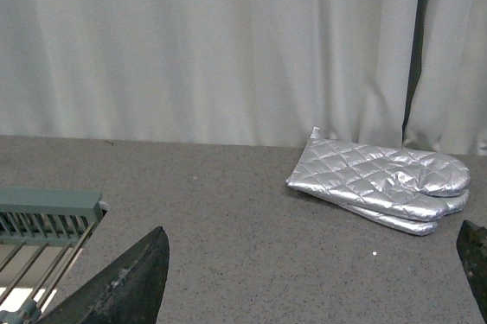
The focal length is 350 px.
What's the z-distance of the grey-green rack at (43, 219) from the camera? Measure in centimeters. 48.9 centimeters
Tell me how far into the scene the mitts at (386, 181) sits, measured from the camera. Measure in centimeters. 51.0 centimeters
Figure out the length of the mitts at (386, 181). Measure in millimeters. 255 millimeters
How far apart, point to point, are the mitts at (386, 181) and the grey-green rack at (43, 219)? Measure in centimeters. 49.8 centimeters
